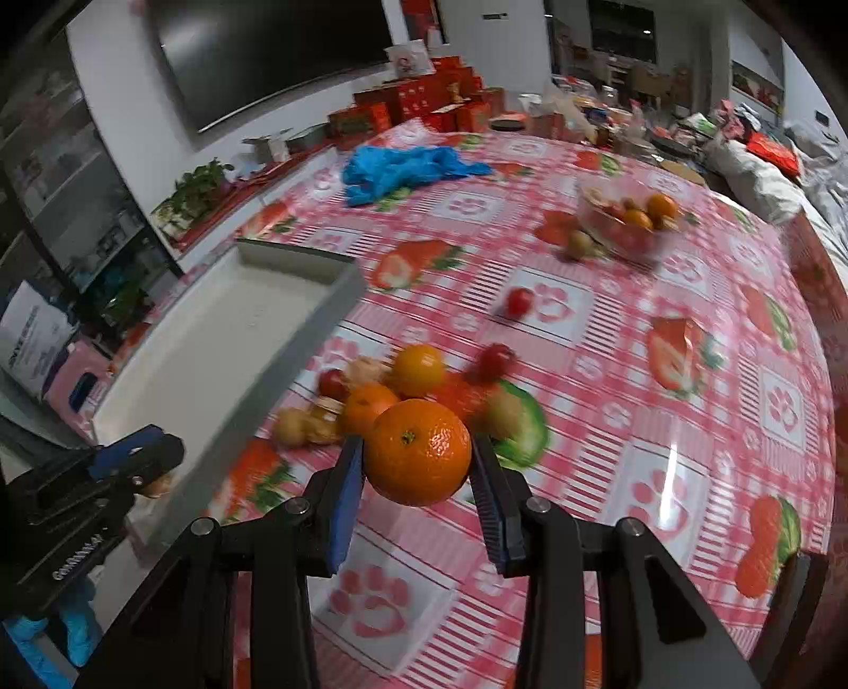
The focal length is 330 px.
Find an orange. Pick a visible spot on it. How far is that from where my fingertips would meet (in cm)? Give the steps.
Where the fingertips would meet: at (418, 452), depth ≈ 12.9 cm
Orange: at (419, 443), depth ≈ 10.0 cm
Ahead = object depth − fingertip depth = 10.0 − 12.9 = -2.9 cm
Right of the fingertips ≈ 0.0 cm
Down from the fingertips ≈ -1.1 cm
Total distance = √(ahead² + right² + down²) = √((-2.9)² + 0.0² + (-1.1)²) = 3.1 cm
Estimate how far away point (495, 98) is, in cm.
200.3
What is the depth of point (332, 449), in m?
0.204
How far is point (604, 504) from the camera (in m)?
0.150
